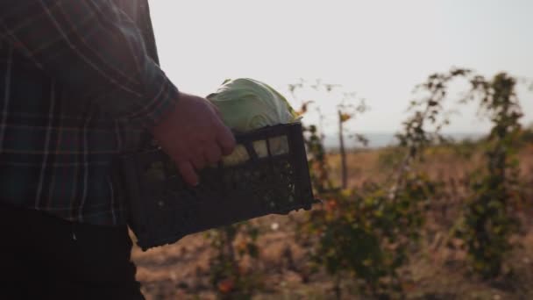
- range the black plastic crate seen at (x=216, y=188) to the cabbage head seen at (x=252, y=113): 16 cm
- the black plastic crate depth estimate: 164 cm
- the cabbage head seen at (x=252, y=113) depth (from camera): 165 cm
- real distance point (x=216, y=178) to point (x=89, y=93): 31 cm
